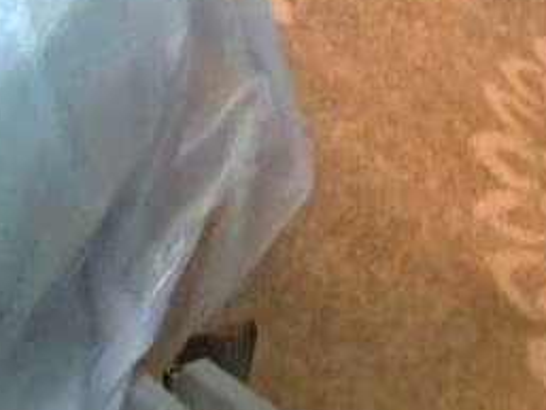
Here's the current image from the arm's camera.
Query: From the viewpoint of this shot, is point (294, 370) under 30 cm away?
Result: Nope.
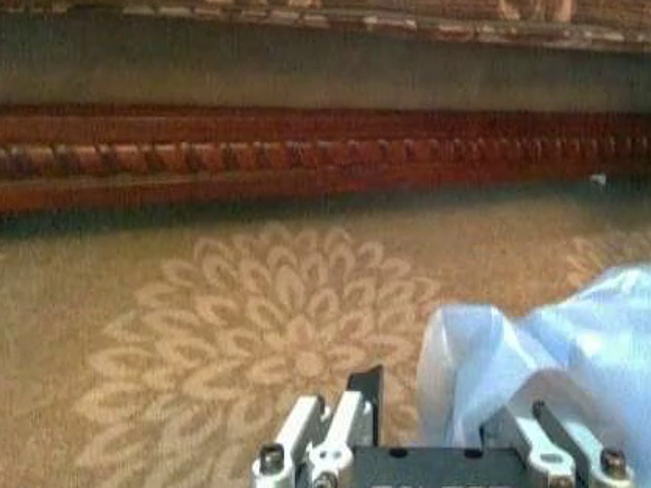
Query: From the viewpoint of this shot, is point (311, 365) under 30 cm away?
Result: Nope.
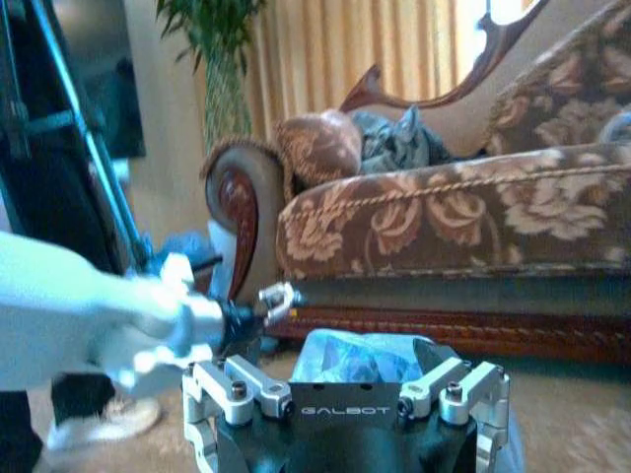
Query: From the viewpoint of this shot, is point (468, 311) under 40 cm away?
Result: Nope.
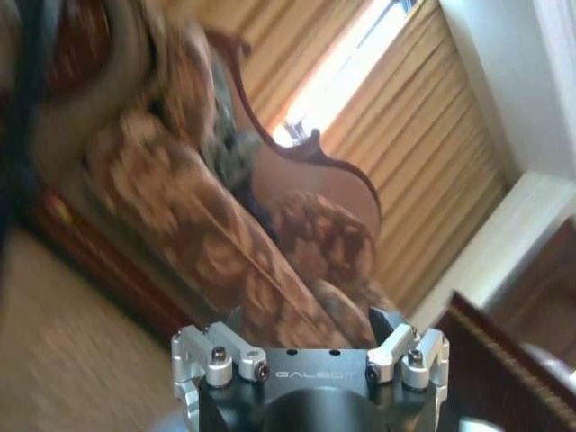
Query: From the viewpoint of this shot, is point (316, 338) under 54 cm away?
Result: Nope.
